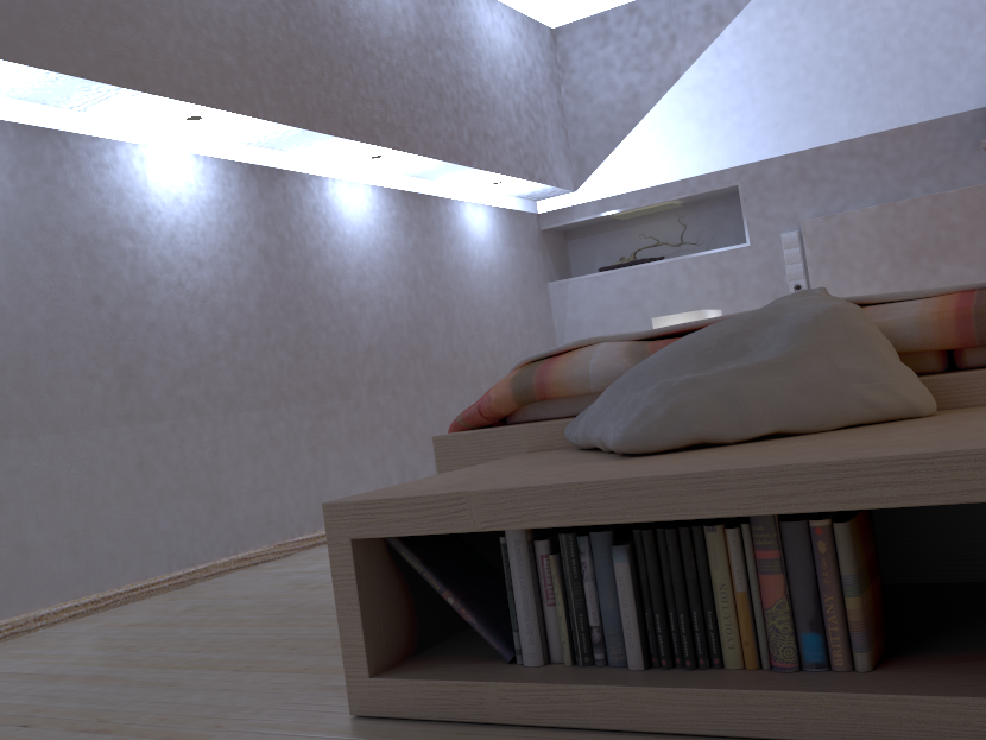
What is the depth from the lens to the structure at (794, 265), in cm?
468.6
